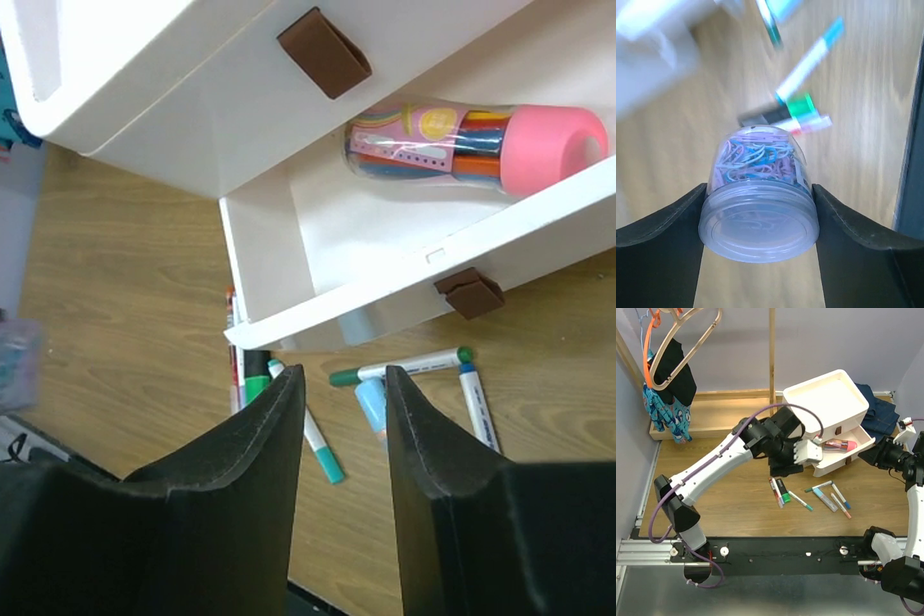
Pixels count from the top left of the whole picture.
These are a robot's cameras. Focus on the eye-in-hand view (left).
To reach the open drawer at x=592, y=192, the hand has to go right.
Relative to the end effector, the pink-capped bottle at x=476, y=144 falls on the right.
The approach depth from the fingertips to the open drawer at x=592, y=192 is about 71 millimetres.
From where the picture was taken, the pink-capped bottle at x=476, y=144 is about 237 millimetres away.
